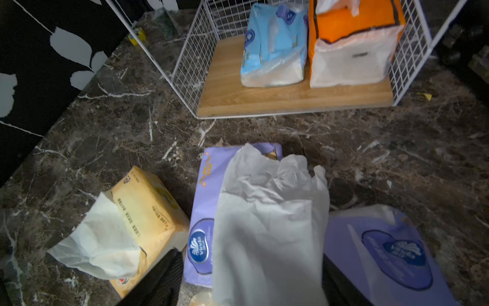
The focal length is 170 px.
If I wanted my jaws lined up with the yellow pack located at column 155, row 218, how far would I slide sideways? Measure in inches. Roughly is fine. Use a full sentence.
To line the gripper up with the yellow pack located at column 155, row 218, it needs to move 4 in left.

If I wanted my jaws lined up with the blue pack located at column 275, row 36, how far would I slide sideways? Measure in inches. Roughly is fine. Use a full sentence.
To line the gripper up with the blue pack located at column 275, row 36, it needs to move 2 in right.

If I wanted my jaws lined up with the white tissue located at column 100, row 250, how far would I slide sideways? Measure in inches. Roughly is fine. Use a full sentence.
To line the gripper up with the white tissue located at column 100, row 250, it needs to move 7 in left.

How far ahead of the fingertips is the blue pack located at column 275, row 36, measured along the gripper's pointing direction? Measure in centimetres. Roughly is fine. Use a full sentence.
Counting only the direction the gripper points, the blue pack located at column 275, row 36 is ahead of the jaw tips by 24 cm.

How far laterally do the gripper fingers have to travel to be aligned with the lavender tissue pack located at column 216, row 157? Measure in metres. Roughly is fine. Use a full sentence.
In the left-right direction, the lavender tissue pack located at column 216, row 157 is displaced from the claw by 0.03 m left.

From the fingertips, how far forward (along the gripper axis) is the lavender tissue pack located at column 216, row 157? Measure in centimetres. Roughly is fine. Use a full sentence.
Looking down the gripper's axis, the fingertips are behind the lavender tissue pack located at column 216, row 157 by 11 cm.

